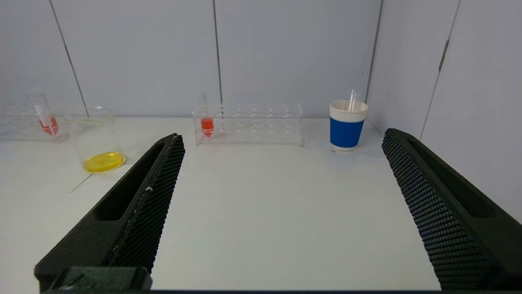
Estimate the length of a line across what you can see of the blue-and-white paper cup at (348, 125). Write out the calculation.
Actual size: about 6.3 cm
Edge pixels: (330, 125), (362, 125)
Size in pixels = 362 - 330 = 32 px
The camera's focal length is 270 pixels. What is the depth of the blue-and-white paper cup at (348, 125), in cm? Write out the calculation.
Distance from the camera = focal length * actual size / size in pixels = 270 * 6.3 / 32 = 53.2 cm
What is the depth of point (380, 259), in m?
0.313
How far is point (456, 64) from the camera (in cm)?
36.8
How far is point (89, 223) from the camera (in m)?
0.075
